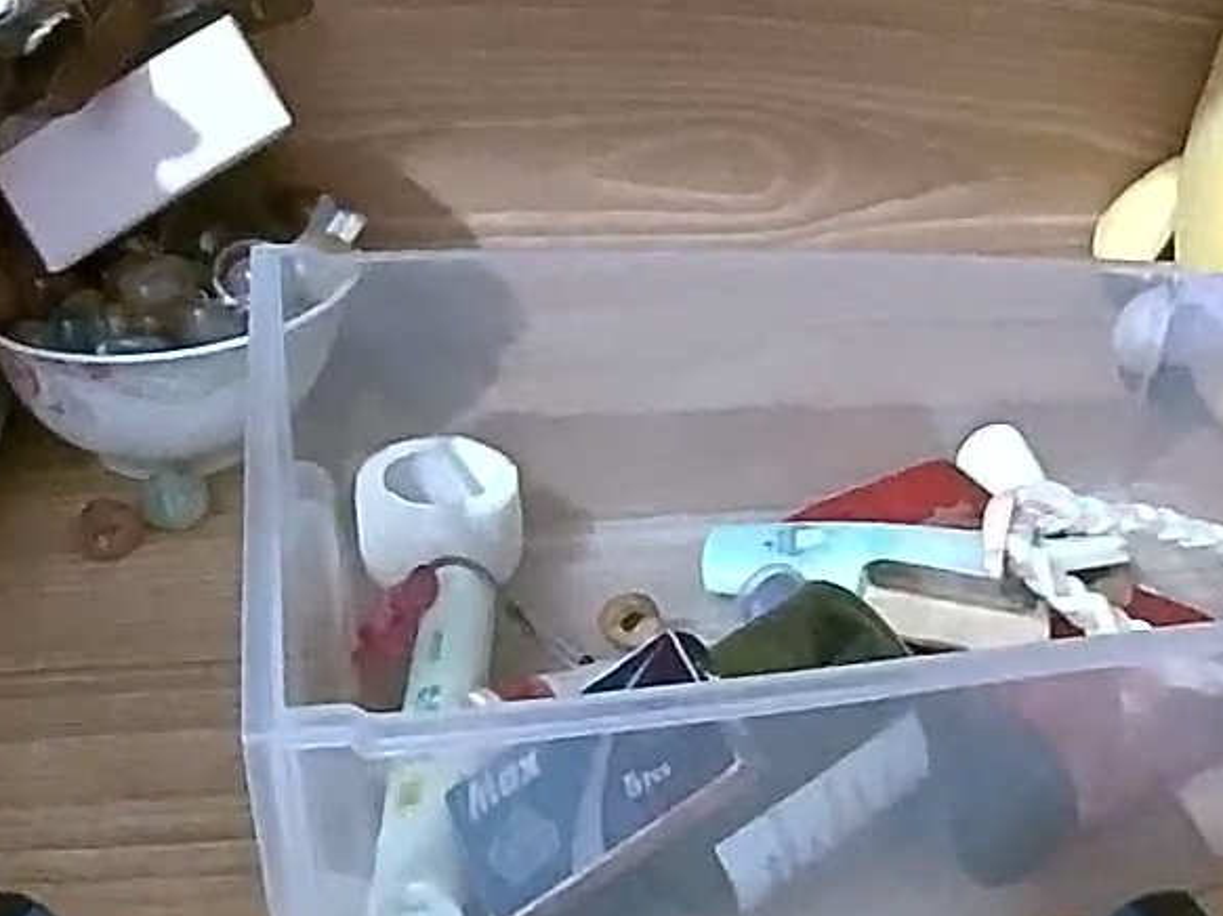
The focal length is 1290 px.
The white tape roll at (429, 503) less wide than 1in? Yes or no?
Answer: No.
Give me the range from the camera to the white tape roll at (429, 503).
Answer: 12.2in.
